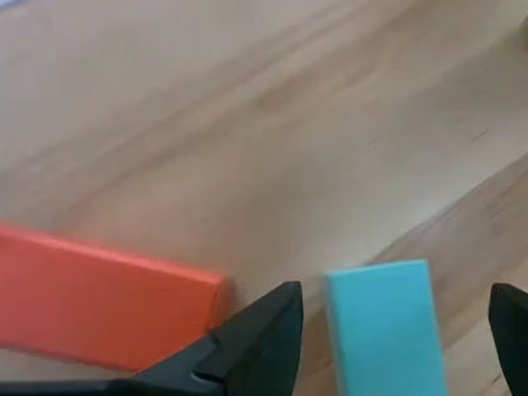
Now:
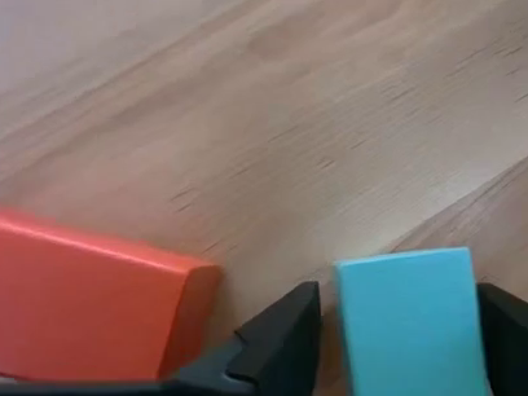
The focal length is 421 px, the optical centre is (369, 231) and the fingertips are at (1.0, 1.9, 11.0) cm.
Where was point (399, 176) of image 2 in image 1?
[376, 204]
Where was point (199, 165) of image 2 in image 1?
[218, 197]
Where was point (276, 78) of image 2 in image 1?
[278, 127]
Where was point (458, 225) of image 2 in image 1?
[422, 242]
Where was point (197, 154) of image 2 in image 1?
[216, 189]
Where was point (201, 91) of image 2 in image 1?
[217, 139]
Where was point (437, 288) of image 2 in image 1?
[404, 293]
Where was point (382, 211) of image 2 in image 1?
[363, 231]
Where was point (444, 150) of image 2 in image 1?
[411, 183]
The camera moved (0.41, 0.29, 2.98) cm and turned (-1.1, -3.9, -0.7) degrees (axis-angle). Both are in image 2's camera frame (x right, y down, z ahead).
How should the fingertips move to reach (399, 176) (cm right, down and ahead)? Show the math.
Match in image 1: (376, 204)
Lens distortion: small
Without the rotation = (376, 204) rotated by (1.1, 3.9, 0.7) degrees = (405, 196)
Parallax in y = 196 - 176 = 20 px
Pixels from centre = 196 - 231 = -35 px
Depth = (focal length * move down - pixels from centre * move ahead) / parallax = (421 * 0.29 - (-35) * 2.98) / 20 = (122.09 - (-104.3)) / 20 = 226.39 / 20 = 11.3 cm
Right of the camera = (x - centre x) * depth / focal length = (399 - 369) * 11.3 / 421 = 0.8 cm
Down from the camera = (y - centre y) * depth / focal length = (176 - 231) * 11.3 / 421 = -1.5 cm
Offset = (right, down, depth) - fingertips = (0.8, -1.5, 11.3) - (1.0, 1.9, 11.0) = (-0.2, -3.4, 0.3) cm
Would closing now pinch that exact spot? no
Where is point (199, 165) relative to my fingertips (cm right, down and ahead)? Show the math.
Match in image 1: (218, 197)
Lens distortion: small
Without the rotation = (218, 197) rotated by (1.1, 3.9, 0.7) degrees = (250, 188)
Parallax in x = 250 - 199 = 51 px
Pixels from centre = 250 - 369 = -119 px
Depth = (focal length * move right - pixels from centre * move ahead) / parallax = (421 * 0.41 - (-119) * 2.98) / 51 = (172.61 - (-354.62)) / 51 = 527.23 / 51 = 10.3 cm
Right of the camera = (x - centre x) * depth / focal length = (199 - 369) * 10.3 / 421 = -4.2 cm
Down from the camera = (y - centre y) * depth / focal length = (165 - 231) * 10.3 / 421 = -1.6 cm
Offset = (right, down, depth) - fingertips = (-4.2, -1.6, 10.3) - (1.0, 1.9, 11.0) = (-5.2, -3.5, -0.7) cm
Would closing now pinch that exact spot? no
